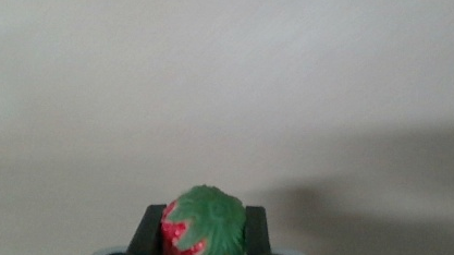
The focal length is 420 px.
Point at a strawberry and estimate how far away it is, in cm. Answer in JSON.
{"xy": [203, 223], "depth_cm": 13.5}
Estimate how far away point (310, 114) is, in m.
0.220
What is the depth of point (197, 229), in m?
0.134
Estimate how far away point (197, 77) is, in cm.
24.1
